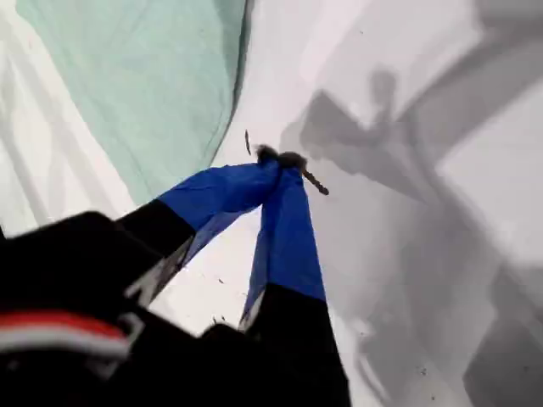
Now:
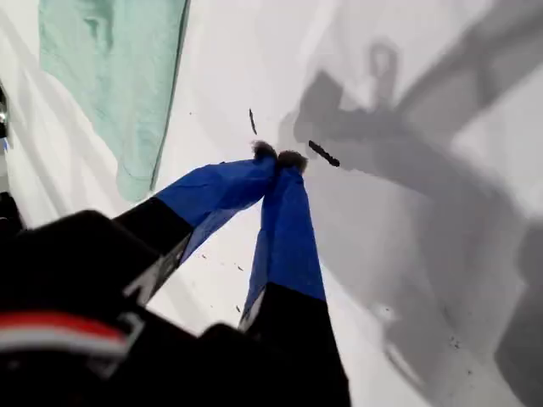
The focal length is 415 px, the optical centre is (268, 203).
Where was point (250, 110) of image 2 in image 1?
[246, 131]
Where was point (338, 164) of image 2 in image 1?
[327, 192]
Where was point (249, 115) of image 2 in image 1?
[245, 136]
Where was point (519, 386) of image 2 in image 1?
out of view
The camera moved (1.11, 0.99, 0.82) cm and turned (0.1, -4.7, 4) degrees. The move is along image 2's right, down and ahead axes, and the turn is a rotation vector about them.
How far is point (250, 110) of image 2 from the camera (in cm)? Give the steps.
Same point in image 1: (246, 131)
Lens distortion: small
Corrected for the turn = (246, 131) rotated by (-0.1, 4.7, -4) degrees = (275, 132)
Shift in x = 275 - 250 = 25 px
Pixels from centre = 275 - 268 = 7 px
Depth = (focal length · move right - pixels from centre · move ahead) / shift = (415 · 1.11 - 7 · 0.82) / 25 = (460.65 - 5.74) / 25 = 454.91 / 25 = 18.2 cm
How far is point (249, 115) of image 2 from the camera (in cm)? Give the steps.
Same point in image 1: (245, 136)
Lens distortion: small
Corrected for the turn = (245, 136) rotated by (-0.1, 4.7, -4) degrees = (274, 137)
Shift in x = 274 - 249 = 25 px
Pixels from centre = 274 - 268 = 6 px
Depth = (focal length · move right - pixels from centre · move ahead) / shift = (415 · 1.11 - 6 · 0.82) / 25 = (460.65 - 4.92) / 25 = 455.73 / 25 = 18.2 cm
